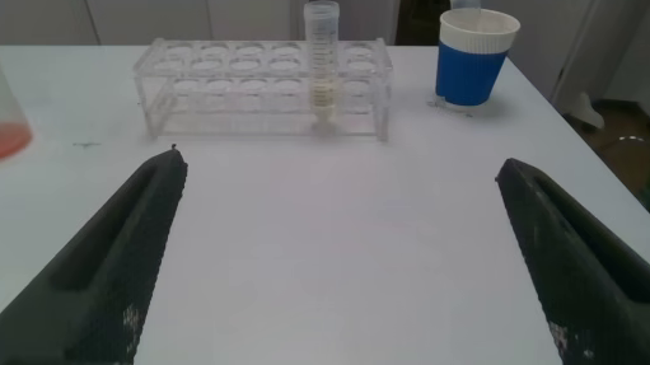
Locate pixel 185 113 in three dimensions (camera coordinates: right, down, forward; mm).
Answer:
(-141, -69, 410)

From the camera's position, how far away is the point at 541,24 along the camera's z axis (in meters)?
1.481

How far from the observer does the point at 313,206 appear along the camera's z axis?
0.339 meters

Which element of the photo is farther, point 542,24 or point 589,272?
point 542,24

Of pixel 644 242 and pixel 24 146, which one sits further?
pixel 24 146

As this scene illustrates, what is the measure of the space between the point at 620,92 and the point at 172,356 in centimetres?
217.8

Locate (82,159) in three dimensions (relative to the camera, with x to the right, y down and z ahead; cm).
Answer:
(-23.3, -2.2, 38.5)

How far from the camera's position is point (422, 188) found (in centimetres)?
36.0

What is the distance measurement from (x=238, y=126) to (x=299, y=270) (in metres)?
0.188

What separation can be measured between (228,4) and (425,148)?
40.96 inches

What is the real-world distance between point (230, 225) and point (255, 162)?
8.3cm

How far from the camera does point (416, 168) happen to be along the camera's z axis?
1.256 feet

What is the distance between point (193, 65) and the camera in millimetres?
401

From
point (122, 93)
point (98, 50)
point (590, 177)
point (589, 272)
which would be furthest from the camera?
point (98, 50)

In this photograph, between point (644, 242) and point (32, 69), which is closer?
point (644, 242)

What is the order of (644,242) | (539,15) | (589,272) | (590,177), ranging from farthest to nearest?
(539,15) > (590,177) > (644,242) > (589,272)

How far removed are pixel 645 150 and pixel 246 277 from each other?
185.5cm

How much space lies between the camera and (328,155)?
1.291 feet

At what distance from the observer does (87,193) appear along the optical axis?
347 mm

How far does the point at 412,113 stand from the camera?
0.460 m

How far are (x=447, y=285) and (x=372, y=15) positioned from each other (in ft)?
3.599

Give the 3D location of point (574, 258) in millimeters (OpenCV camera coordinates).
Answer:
(52, 16, 88)

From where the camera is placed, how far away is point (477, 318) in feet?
0.864
